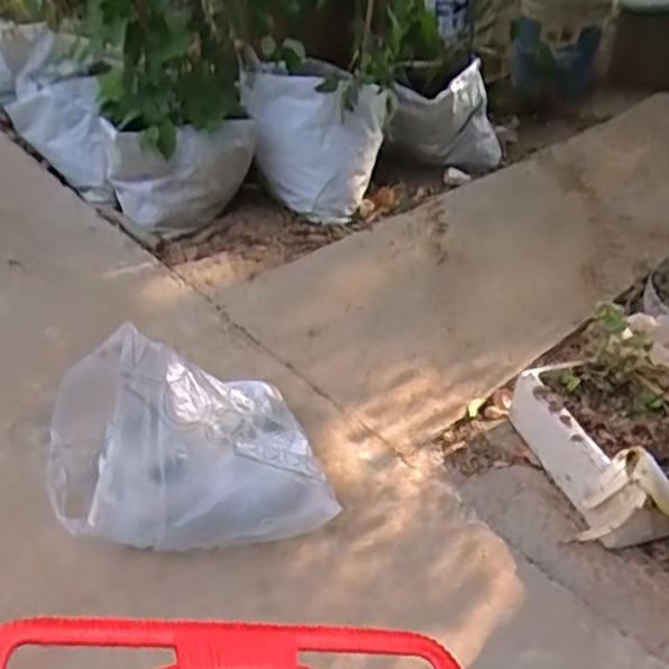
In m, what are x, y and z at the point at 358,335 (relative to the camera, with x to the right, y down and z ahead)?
(0.047, 0.001, 1.372)

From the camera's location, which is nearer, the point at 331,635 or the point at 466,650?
the point at 331,635

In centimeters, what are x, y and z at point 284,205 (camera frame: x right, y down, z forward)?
(-12.6, -32.5, 177.0)

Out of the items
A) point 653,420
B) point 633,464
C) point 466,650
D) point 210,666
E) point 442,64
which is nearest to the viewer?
point 210,666

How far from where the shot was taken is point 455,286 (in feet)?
4.92

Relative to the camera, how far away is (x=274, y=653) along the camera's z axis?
48.9cm

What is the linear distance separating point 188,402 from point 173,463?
81 millimetres

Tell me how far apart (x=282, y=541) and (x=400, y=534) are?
170mm

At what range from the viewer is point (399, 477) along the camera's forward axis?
1.08m

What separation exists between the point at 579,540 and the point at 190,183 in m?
1.13

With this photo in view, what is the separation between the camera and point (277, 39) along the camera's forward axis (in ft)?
5.59

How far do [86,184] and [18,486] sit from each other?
1.16 meters

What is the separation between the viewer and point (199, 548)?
92.7cm

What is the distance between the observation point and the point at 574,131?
2.19 m

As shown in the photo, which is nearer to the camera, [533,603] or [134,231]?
[533,603]

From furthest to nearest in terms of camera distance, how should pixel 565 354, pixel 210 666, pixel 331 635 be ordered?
pixel 565 354 → pixel 331 635 → pixel 210 666

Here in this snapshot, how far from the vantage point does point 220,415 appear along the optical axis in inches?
35.22

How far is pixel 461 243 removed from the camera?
5.439ft

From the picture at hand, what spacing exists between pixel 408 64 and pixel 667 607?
1.41m

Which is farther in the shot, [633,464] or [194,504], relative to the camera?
[633,464]

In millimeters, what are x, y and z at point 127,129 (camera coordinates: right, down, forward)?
(-530, -525, 1793)

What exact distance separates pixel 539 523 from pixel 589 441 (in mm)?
145

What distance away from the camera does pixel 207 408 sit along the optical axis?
886 millimetres
